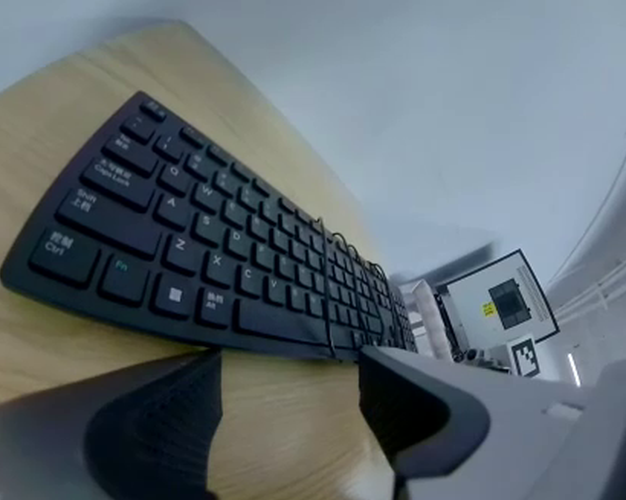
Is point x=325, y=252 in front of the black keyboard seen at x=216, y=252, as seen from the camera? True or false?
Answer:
False.
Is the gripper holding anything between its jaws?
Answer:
No, the jaws are open with nothing held between them.
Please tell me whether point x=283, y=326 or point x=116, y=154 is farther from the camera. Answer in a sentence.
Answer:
The more distant is point x=283, y=326.
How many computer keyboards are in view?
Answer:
There is one computer keyboard.
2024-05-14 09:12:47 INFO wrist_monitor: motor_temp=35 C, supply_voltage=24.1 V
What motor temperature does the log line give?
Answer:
The log line gives a motor temperature of 35 C.
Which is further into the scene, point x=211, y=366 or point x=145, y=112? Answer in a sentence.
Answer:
That would be point x=145, y=112.
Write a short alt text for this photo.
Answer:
A black computer keyboard lies on a light wooden surface, with the two dark jaws of a gripper in front of it.
